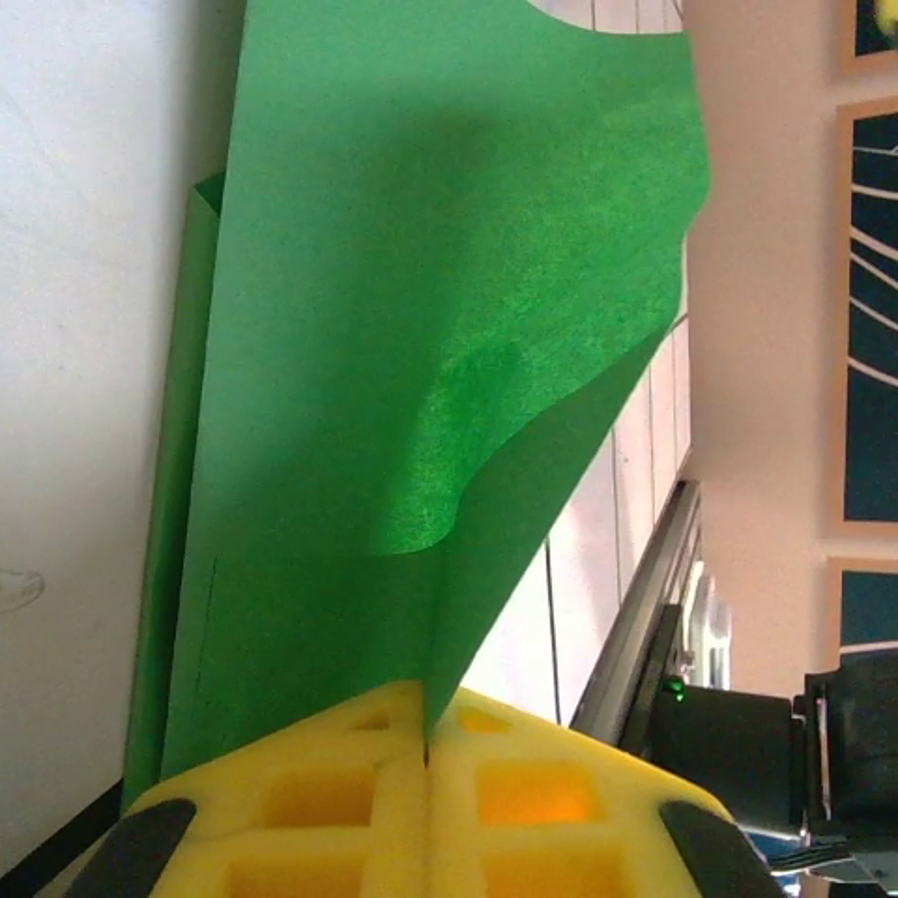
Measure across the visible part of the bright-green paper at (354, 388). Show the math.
True span ≈ 5.5 cm
Endpoints: (204, 372), (615, 416)
Span in the image = √((615 - 204)² + (416 - 372)²) = 413 px
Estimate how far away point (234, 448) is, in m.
0.088
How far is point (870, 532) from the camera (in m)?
0.593
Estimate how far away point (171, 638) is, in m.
0.083
